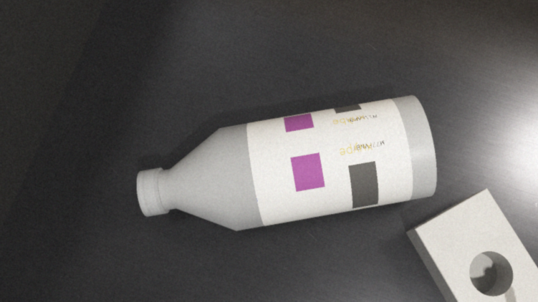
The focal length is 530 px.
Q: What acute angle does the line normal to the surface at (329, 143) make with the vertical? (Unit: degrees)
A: 7 deg
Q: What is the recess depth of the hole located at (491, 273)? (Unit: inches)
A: 1.2 in
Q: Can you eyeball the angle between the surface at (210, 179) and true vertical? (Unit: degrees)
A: 59 deg
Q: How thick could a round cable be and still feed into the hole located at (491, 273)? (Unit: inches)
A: 1.1 in
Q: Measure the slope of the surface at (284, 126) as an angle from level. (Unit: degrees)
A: 41 deg
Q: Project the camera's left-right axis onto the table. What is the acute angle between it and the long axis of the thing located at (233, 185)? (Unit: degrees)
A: 9 deg
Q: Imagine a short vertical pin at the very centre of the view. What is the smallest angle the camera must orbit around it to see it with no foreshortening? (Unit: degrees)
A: 77 deg
